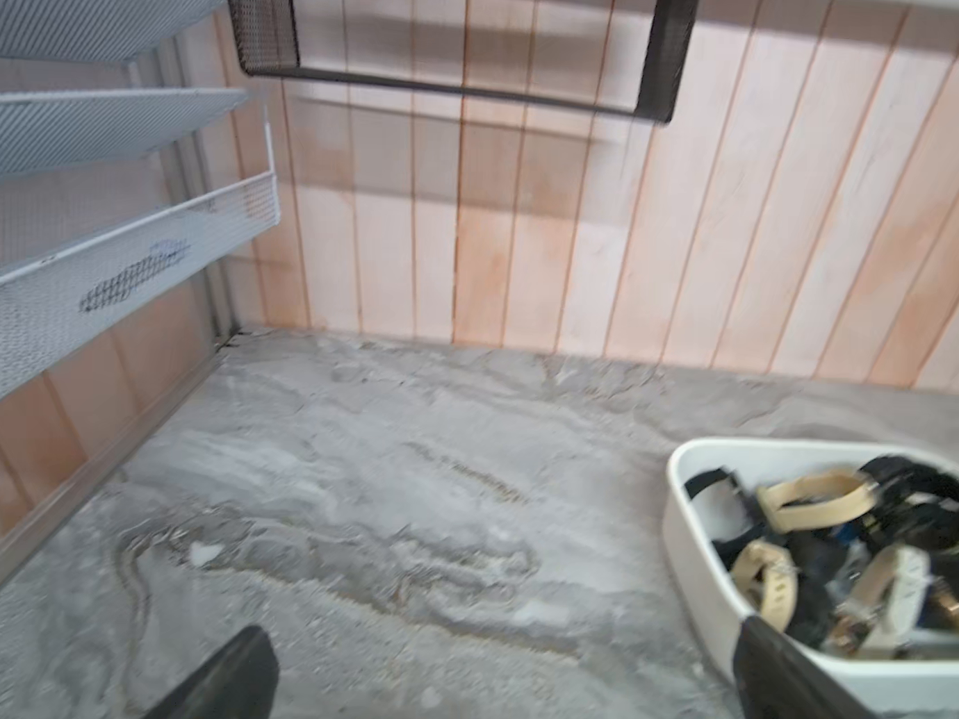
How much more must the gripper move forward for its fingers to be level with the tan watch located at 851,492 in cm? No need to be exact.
17 cm
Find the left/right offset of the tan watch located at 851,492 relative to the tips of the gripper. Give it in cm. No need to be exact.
right: 22 cm
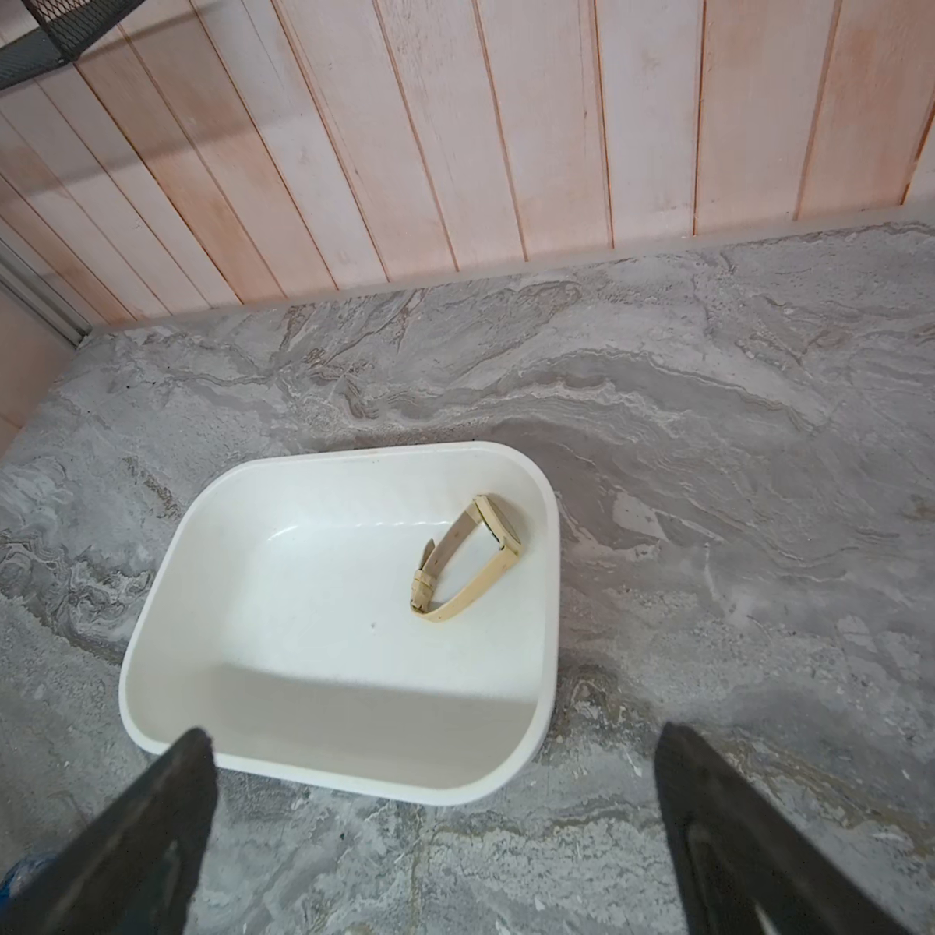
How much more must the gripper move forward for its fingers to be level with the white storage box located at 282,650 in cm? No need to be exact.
19 cm
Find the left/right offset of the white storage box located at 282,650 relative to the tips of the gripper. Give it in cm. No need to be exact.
left: 11 cm
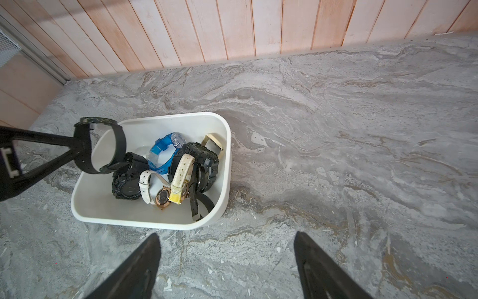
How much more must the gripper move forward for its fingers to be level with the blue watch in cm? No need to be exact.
21 cm
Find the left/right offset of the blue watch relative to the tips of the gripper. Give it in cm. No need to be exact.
left: 10 cm
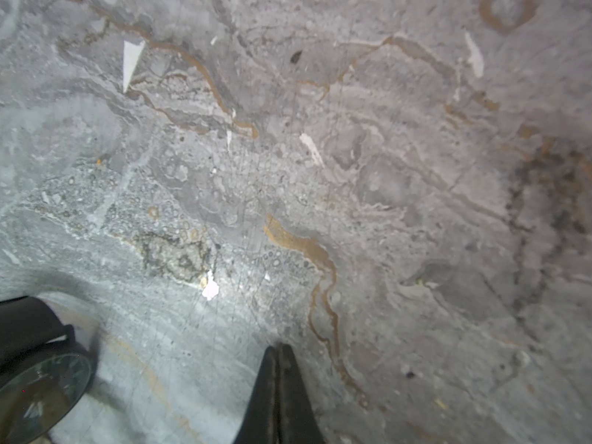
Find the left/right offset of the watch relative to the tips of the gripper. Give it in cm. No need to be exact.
left: 10 cm
